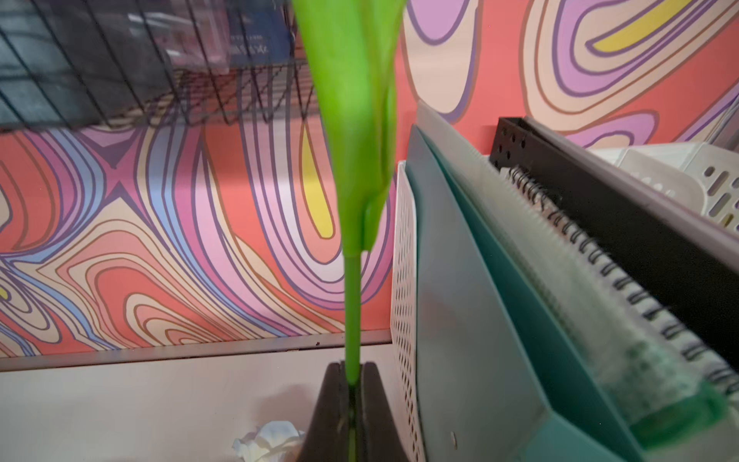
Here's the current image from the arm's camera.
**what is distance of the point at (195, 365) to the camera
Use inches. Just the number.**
16.1

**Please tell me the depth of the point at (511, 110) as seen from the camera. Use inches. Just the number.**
10.8

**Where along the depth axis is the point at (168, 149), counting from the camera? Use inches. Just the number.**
11.3

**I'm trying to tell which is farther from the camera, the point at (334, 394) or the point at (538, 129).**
point at (538, 129)

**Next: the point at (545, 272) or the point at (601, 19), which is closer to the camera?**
point at (545, 272)

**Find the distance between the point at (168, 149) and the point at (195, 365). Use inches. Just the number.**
12.2

